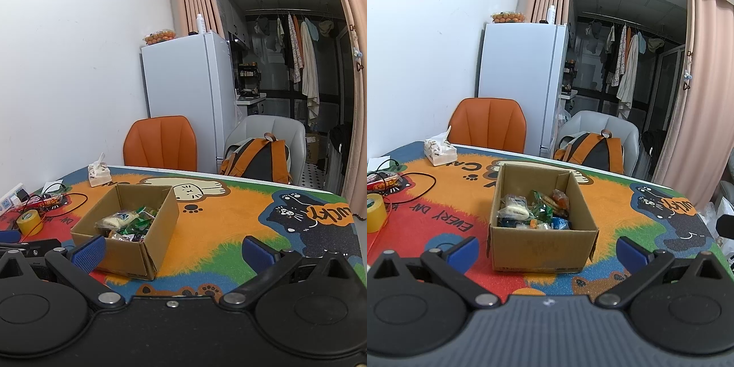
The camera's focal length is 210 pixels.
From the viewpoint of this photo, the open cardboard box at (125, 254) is 0.334 meters away.
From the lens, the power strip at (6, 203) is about 0.643 meters away.
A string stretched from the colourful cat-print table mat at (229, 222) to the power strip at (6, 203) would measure 0.836 meters.
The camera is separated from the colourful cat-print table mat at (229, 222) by 0.511 meters.
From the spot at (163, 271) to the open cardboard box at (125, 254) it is 0.094 meters.
